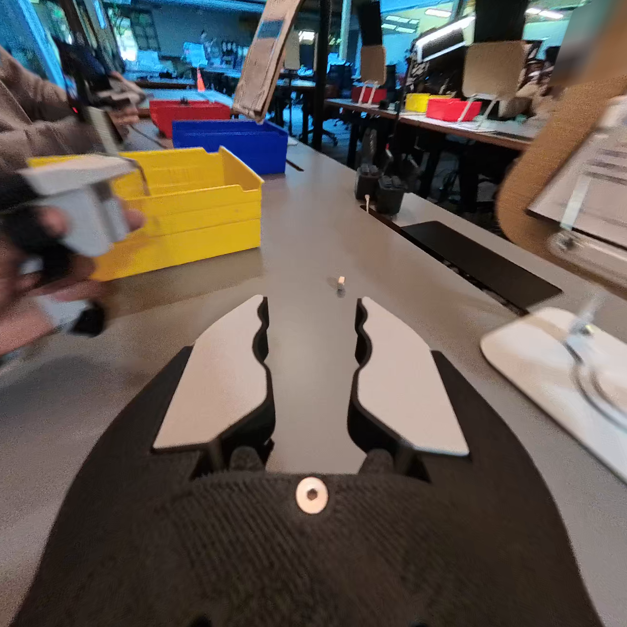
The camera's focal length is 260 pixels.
1. How far is point [231, 121] from where the picture was taken? A rough figure will do.
Roughly 80 centimeters.
2. Point [397, 336] closer than point [522, 384]? Reply YES or NO.
YES.
3. Farther one, point [116, 211] or point [494, 586]?
Point [116, 211].
4. Please tell me the depth of point [151, 374] as seen from the camera. A rough figure will do.
Roughly 25 centimeters.
5. Estimate the distance between the camera and point [489, 158]. A rough figure will do.
Roughly 154 centimeters.
6. how far between point [151, 374] and point [494, 586]
A rough figure will do.
Roughly 28 centimeters.
